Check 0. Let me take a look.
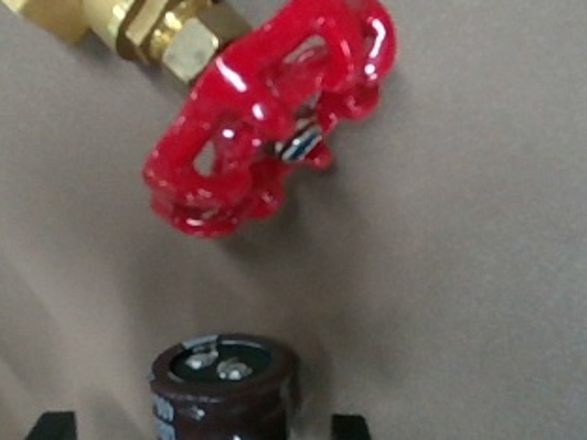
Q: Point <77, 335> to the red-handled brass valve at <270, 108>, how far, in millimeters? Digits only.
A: 92
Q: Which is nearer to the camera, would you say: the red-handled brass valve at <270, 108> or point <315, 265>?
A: red-handled brass valve at <270, 108>
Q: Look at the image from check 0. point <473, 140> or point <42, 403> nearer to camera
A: point <473, 140>
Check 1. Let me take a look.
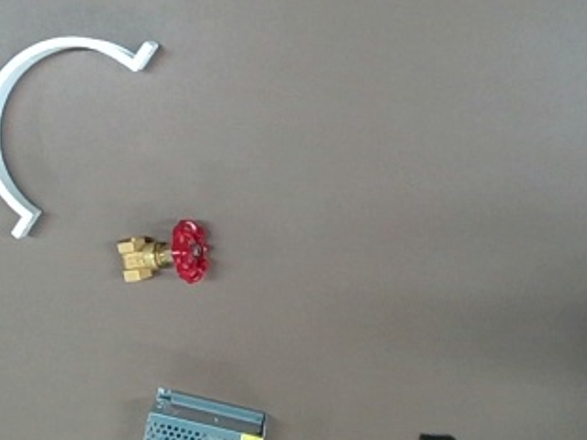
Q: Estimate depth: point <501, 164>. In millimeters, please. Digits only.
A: 614
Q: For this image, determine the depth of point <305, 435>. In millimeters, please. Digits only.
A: 650
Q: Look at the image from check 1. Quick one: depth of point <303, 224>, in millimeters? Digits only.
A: 622
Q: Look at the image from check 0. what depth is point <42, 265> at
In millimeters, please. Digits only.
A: 167
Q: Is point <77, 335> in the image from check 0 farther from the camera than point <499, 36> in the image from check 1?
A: no
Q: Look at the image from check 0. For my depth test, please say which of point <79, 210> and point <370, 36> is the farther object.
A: point <79, 210>
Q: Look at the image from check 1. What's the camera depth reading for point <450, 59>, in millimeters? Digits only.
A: 601
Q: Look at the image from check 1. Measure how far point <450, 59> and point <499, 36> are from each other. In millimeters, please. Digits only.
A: 43
